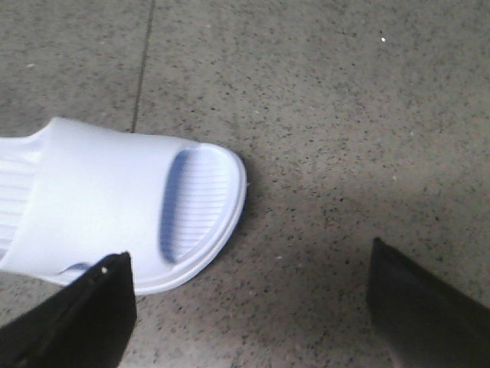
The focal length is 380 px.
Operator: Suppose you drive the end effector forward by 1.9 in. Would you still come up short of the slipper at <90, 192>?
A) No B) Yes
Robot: B)
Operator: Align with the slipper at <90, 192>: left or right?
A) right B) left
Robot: B)
